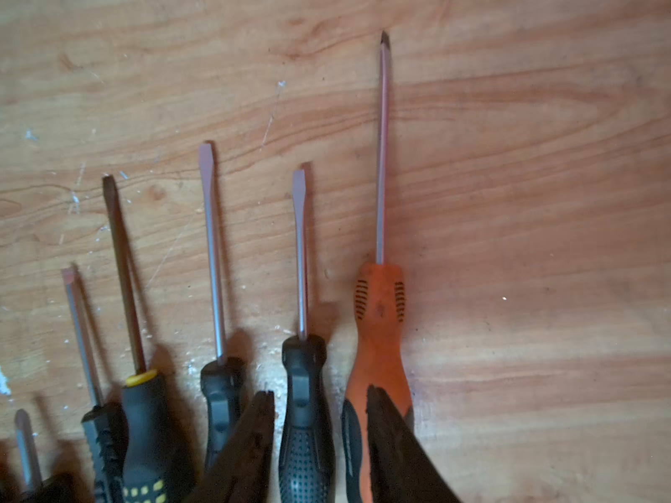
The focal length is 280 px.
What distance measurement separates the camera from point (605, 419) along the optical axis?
0.136 metres

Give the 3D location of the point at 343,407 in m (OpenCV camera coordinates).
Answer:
(0.003, 0.063, 0.123)

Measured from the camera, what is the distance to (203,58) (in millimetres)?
137

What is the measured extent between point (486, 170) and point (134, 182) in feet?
0.574

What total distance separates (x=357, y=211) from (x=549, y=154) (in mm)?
89

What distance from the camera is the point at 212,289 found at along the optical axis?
0.442ft

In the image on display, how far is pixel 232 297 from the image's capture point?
142 mm

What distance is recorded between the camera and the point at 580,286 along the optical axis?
0.439 feet

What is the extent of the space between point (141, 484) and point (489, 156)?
0.209 metres

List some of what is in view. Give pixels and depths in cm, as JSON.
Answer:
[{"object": "black-handled screwdriver", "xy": [302, 370], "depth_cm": 12.2}, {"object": "orange-handled screwdriver", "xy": [381, 331], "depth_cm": 11.8}]

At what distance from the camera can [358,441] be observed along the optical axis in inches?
4.56

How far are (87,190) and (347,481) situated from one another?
0.609 feet

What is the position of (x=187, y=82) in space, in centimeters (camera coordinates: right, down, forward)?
(-7.6, -8.0, 13.8)

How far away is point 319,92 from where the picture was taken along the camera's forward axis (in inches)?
5.33

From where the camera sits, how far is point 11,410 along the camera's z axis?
0.151 metres
